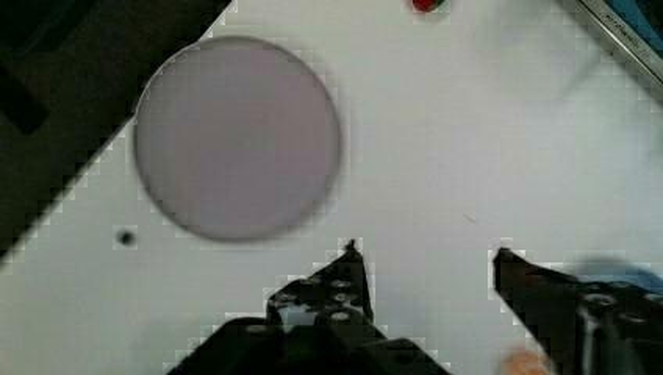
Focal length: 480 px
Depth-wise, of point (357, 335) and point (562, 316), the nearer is point (357, 335).
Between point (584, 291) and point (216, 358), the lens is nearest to point (216, 358).
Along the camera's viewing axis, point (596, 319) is 11.8 cm out.
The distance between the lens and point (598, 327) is 11.7 cm.
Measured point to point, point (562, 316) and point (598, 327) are 1.7 cm apart.
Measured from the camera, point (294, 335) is 11.0 cm away.
